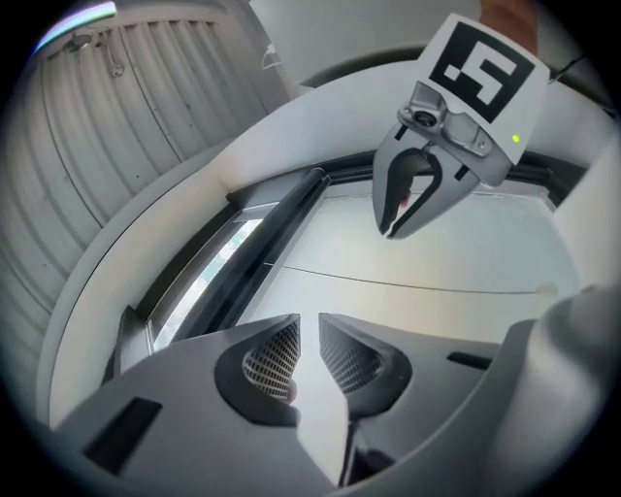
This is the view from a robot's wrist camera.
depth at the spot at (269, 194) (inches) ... 27.9
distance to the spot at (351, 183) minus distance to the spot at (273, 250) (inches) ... 6.5
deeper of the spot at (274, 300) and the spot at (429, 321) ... spot at (274, 300)
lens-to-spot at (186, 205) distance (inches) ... 26.7
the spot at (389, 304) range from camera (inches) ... 7.7
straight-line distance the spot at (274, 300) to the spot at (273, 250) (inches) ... 4.1
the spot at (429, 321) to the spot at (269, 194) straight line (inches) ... 29.9
